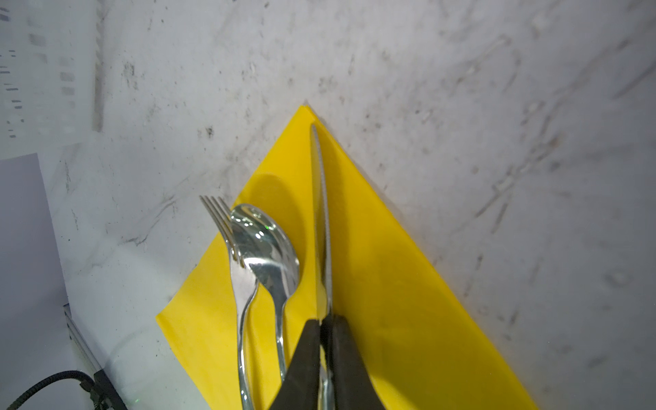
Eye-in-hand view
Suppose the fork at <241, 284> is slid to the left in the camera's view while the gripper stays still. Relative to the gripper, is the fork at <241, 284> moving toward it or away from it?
away from it
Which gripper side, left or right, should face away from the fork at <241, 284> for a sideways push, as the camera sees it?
right
